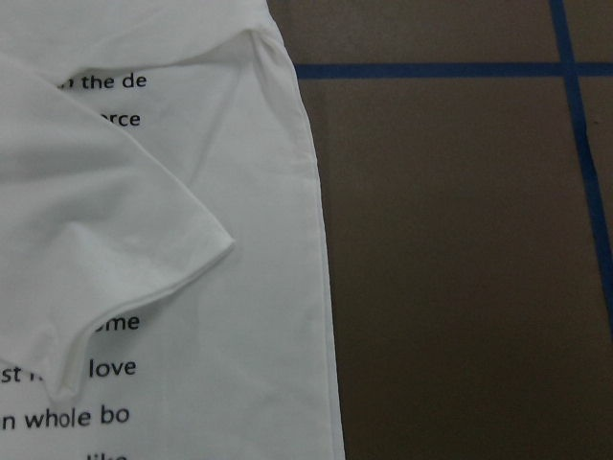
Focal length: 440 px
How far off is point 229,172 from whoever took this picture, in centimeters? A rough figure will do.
The camera is 25 centimeters from point 229,172.
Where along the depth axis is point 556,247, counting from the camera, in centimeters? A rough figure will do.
About 26 centimeters from the camera.
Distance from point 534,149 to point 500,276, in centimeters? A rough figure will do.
Close to 8 centimeters.
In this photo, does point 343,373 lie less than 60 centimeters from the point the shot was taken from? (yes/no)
Yes.
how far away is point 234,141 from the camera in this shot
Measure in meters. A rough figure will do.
Point 234,141 sits about 0.25 meters away.
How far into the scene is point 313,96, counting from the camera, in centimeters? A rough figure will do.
Its depth is about 26 centimeters.
